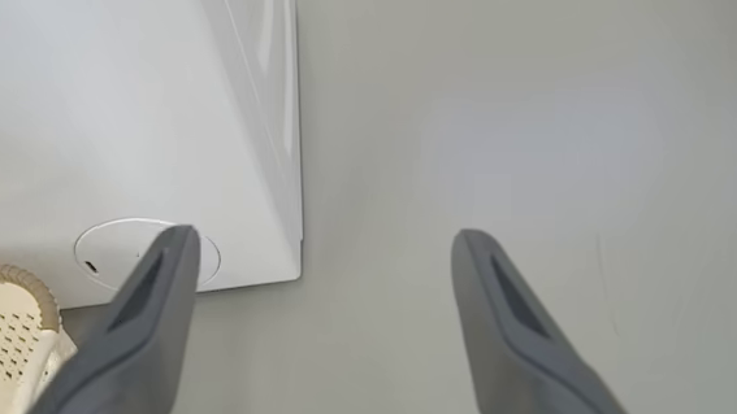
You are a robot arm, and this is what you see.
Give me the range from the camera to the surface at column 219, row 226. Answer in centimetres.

43.7 centimetres

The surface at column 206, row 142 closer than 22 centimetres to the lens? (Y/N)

N

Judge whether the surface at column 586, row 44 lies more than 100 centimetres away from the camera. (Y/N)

N

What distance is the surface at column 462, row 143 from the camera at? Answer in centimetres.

59.3 centimetres

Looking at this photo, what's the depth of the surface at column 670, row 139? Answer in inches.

22.4 inches

